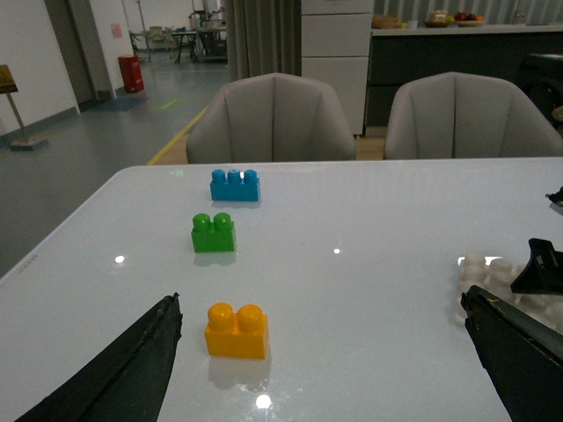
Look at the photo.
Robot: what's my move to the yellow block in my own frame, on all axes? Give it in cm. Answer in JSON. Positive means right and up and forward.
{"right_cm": -5.7, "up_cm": -21.9, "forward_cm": 18.1}
